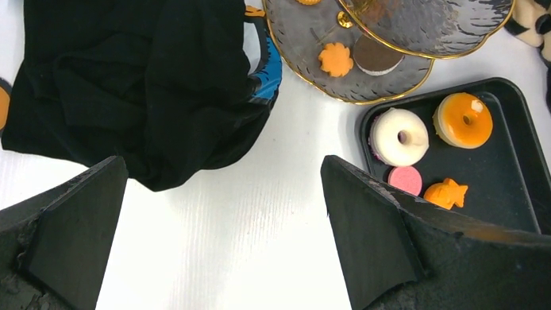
- Where would you grab the black cloth near (x=134, y=87), its right or left side, to pull it out toward the nearest side edge of the image?
- Left
- To get closer to the white donut near (x=398, y=133), which way should the gripper slide sideways in the camera's view, right or left?
- Right
- If the gripper moved a little to the left in this view, would it get closer to the white donut near (x=398, y=133)?
- No
